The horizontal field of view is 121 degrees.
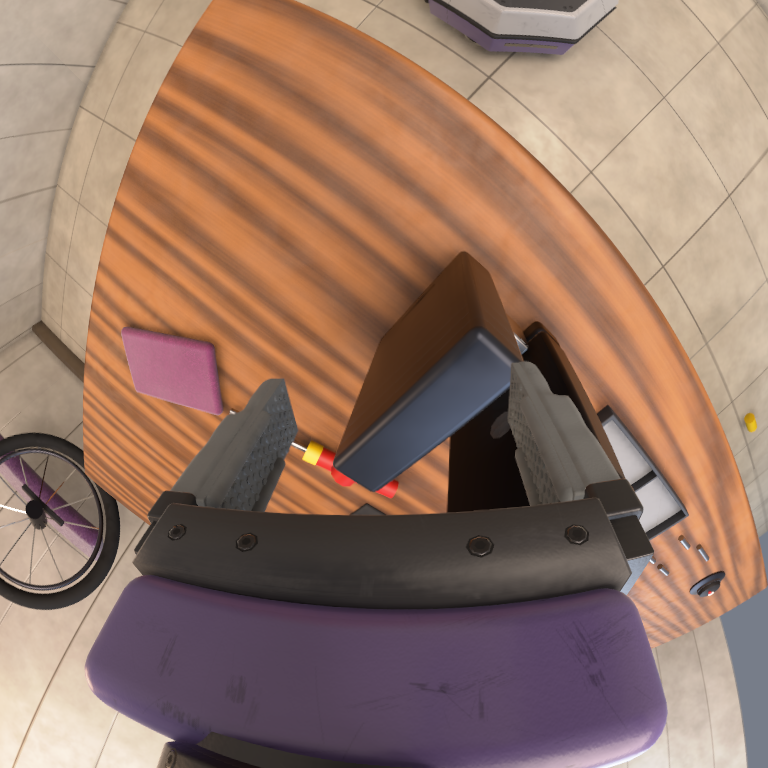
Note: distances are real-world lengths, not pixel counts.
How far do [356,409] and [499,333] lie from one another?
0.436 feet

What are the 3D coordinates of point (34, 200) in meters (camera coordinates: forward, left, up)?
(0.945, 1.596, 0.838)

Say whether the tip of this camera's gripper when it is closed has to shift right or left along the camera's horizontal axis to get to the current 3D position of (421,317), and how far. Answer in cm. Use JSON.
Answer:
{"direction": "right", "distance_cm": 2.5}

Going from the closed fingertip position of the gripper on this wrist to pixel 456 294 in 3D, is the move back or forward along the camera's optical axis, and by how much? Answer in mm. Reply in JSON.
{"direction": "forward", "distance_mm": 89}

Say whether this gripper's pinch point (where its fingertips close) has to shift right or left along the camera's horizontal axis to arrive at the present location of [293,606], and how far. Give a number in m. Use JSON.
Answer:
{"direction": "left", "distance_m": 0.020}

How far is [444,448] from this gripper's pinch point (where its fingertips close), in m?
0.342

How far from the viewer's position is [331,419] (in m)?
0.481

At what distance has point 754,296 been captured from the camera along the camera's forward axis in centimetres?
83.8

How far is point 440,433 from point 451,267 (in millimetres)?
178

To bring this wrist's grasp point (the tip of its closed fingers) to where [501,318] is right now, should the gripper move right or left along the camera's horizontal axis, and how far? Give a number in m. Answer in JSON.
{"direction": "right", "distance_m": 0.068}

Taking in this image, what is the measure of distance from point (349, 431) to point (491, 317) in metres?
0.125

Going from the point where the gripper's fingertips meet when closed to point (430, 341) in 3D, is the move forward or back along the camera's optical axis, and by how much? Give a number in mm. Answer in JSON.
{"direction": "forward", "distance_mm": 70}

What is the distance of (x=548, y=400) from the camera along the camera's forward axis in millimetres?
110

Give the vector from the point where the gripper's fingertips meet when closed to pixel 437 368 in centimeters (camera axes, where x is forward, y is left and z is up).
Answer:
(3.5, -2.2, 1.4)

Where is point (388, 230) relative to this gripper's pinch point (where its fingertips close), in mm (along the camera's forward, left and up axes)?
(185, 1, 159)

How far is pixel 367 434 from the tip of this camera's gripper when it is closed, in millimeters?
73

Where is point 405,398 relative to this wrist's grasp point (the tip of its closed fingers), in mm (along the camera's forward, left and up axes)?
(48, -6, -2)

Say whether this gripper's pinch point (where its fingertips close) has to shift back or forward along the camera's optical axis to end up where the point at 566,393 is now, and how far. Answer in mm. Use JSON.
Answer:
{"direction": "forward", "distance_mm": 92}

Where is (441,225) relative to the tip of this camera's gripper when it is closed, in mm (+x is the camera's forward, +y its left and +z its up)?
(174, -50, 161)

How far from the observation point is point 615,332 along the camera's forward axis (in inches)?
13.75
